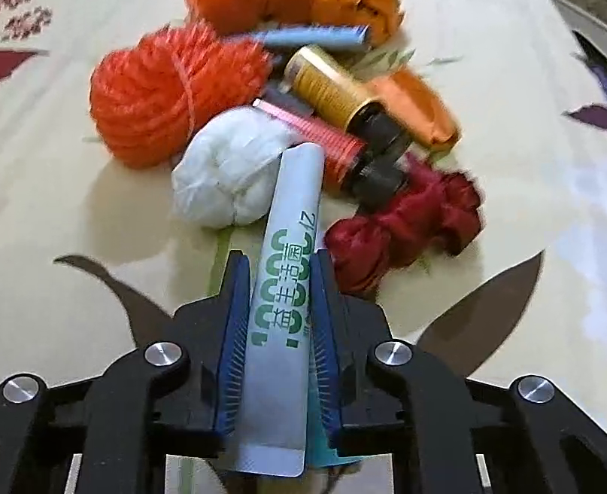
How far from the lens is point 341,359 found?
0.087 metres

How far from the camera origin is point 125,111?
0.520 ft

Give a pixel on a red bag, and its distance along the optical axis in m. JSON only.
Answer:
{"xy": [399, 222], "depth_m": 0.158}

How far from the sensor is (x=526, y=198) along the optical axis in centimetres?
19.6

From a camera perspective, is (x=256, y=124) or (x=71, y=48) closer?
(x=256, y=124)

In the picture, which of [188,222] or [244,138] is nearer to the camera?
[244,138]

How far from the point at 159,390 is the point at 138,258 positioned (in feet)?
0.331

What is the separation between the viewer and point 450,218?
0.158m

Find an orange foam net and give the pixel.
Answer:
(167, 94)

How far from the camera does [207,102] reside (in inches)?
6.85

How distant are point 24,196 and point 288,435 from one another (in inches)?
6.12

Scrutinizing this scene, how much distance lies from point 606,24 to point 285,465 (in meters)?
1.705

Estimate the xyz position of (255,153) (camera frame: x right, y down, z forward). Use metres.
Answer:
(-0.016, -0.032, 0.156)

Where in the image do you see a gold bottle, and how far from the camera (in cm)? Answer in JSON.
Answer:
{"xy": [332, 86], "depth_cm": 19.9}

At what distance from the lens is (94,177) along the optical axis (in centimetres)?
18.8

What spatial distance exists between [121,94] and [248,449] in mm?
132

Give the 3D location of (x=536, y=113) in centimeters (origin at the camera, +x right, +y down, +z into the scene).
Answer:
(13.2, -6.9, 22.9)

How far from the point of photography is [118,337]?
152mm

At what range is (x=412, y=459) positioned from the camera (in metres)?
0.064

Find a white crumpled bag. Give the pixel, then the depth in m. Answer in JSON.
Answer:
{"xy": [226, 178], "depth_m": 0.156}

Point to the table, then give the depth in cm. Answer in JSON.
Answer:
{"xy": [580, 236], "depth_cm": 18.5}

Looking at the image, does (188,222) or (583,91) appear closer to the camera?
(188,222)
